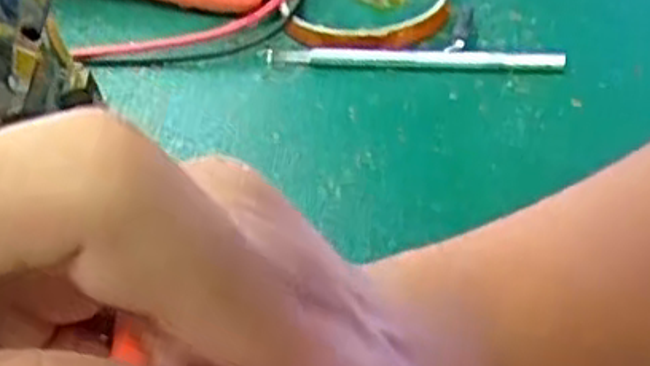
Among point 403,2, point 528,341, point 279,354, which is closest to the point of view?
point 279,354

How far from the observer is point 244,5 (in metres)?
0.498

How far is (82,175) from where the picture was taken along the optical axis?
0.430 feet

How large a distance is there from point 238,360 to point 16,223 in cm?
4.2

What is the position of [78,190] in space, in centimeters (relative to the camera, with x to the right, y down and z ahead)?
(-3.1, 0.1, 13.1)

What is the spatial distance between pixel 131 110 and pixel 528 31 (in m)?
0.186

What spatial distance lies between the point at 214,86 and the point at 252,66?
2.3 cm

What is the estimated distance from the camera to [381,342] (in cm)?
19.4

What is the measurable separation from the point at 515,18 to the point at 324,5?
3.83 inches

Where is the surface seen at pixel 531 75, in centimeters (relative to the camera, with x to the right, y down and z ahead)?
(8.9, -4.6, 43.1)

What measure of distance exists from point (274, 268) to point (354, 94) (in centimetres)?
28.0

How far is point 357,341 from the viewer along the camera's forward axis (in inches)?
7.17

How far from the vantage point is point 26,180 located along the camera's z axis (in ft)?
0.425

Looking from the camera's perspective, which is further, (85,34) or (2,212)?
(85,34)

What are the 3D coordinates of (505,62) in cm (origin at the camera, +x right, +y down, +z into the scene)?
(8.0, -5.3, 44.2)

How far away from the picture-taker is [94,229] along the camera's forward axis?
0.134 m

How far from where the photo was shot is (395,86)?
0.441 m

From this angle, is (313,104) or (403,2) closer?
(313,104)

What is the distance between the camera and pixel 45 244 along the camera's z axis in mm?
133

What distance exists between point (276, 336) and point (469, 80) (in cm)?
29.3

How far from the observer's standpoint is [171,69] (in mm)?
471

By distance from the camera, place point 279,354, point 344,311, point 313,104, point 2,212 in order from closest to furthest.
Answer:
point 2,212
point 279,354
point 344,311
point 313,104

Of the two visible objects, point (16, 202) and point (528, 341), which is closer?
point (16, 202)
